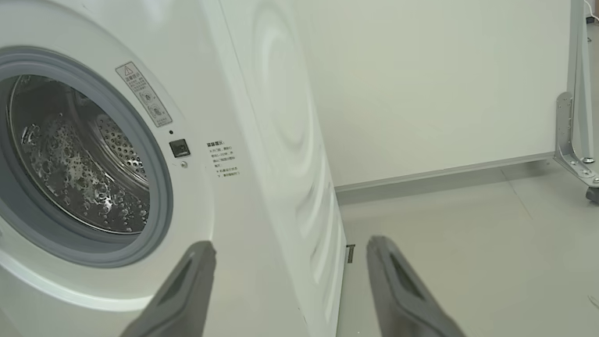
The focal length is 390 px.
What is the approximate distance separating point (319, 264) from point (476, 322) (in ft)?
1.005

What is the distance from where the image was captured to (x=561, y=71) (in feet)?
3.128

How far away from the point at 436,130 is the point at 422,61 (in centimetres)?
18.4

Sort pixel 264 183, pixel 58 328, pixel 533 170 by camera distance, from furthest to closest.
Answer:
pixel 533 170, pixel 58 328, pixel 264 183

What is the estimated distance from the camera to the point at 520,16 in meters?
0.919

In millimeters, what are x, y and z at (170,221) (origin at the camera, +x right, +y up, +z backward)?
(-180, -74, -532)

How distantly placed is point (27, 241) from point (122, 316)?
19.1cm

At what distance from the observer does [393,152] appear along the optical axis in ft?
3.573

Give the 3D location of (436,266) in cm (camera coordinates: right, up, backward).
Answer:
(30.1, -21.5, -84.5)

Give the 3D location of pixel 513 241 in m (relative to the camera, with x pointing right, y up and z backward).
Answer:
(0.471, -0.163, -0.852)

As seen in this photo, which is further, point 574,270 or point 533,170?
point 533,170

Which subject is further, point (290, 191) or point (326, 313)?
point (326, 313)

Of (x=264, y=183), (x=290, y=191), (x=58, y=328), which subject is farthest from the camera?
(x=58, y=328)

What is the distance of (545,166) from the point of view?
3.605ft

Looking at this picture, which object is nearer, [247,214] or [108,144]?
[247,214]

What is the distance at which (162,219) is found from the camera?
52.9 cm

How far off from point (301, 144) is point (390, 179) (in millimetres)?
546

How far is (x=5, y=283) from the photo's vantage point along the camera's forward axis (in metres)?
0.628

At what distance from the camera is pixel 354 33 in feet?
3.196

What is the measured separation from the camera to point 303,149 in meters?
0.654

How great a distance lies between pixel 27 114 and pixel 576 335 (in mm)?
949

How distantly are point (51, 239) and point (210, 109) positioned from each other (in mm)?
375

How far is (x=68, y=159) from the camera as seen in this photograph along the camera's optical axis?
0.656 meters
